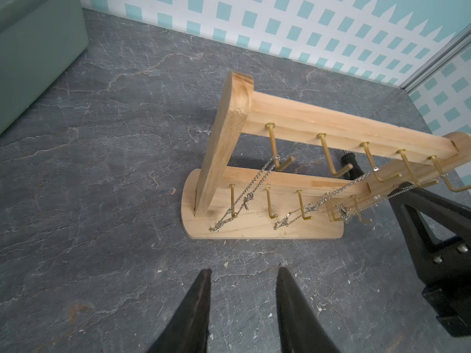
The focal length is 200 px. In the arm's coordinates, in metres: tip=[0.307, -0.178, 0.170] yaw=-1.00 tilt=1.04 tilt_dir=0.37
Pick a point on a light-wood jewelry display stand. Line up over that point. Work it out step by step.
Light-wood jewelry display stand: pixel (423, 153)
Where the gripper would land: (200, 291)
Error right in the image ≈ 0.160 m
Error up in the image ≈ 0.093 m
Image right, in the arm's axes = (cos(yaw), sin(yaw)) = (cos(-1.00), sin(-1.00)) = (0.540, -0.841)
Image up, in the arm's axes = (-sin(yaw), cos(yaw)) = (0.841, 0.540)
Move = error right * image right + error up * image up = 0.160 * (0.540, -0.841) + 0.093 * (0.841, 0.540) = (0.165, -0.084) m
Target = tip + move = (0.307, -0.178) + (0.165, -0.084) = (0.472, -0.262) m
Distance to move = sqrt(0.165^2 + (-0.084)^2) = 0.185 m
Lined up before moving (within 0.02 m)? 0.185 >= 0.02, so no
